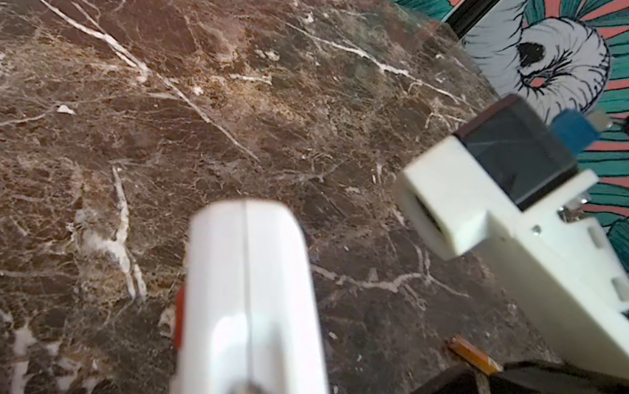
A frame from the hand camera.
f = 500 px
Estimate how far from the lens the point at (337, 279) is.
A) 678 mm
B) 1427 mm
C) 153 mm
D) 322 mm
D
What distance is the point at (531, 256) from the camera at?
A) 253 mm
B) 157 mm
B
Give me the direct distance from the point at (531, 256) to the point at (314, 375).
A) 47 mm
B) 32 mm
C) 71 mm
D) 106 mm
D
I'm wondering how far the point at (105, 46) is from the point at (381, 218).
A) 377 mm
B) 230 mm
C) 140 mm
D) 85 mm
B
